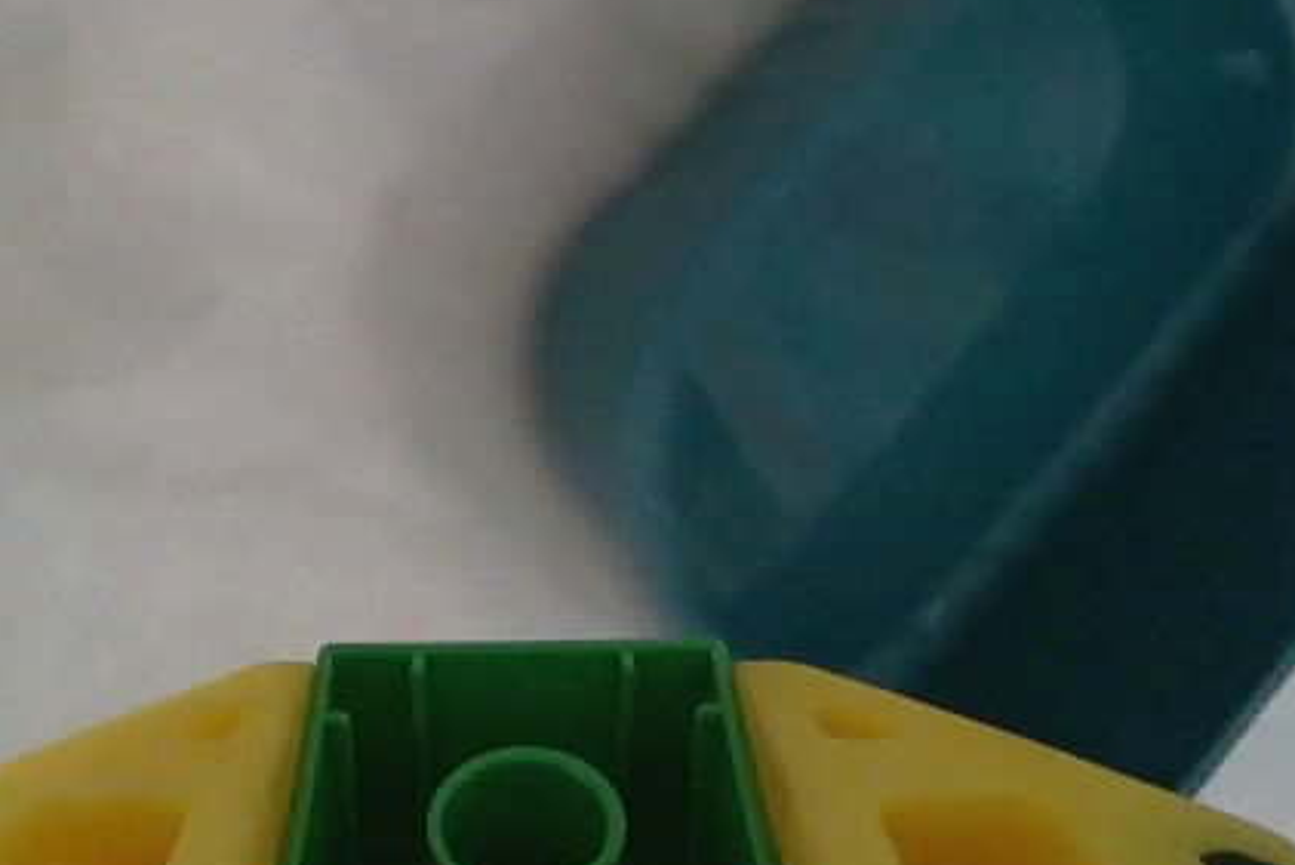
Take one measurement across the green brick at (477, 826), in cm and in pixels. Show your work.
Real size: about 2.8 cm
Opposite edges: (290, 826), (764, 826)
Size in the image = 764 - 290 = 474 px
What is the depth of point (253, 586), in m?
0.217
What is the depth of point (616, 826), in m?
0.075
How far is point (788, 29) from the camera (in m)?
0.241
